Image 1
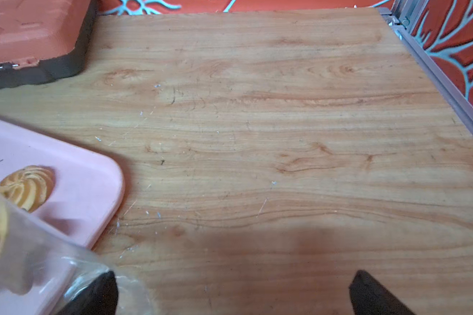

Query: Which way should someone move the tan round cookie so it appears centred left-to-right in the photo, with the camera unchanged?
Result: Right.
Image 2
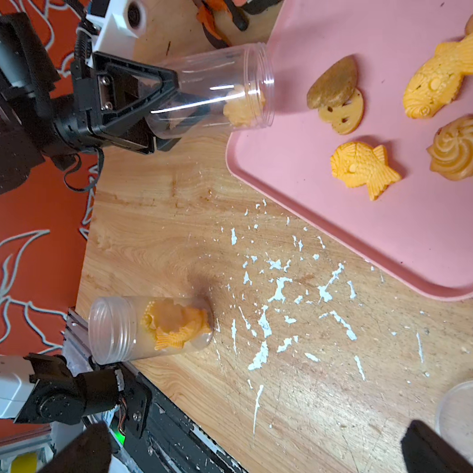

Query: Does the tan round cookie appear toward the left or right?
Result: Right.
